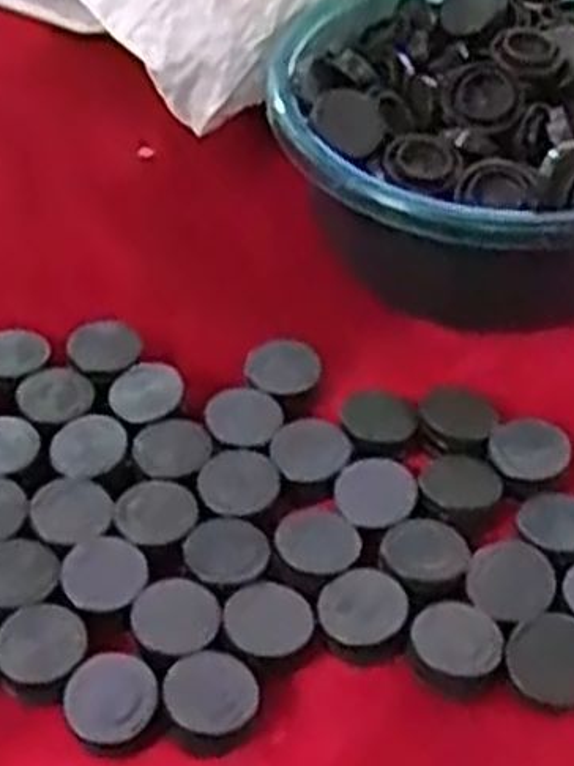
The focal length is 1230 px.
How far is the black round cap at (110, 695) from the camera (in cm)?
42.8
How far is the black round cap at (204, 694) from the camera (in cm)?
43.3
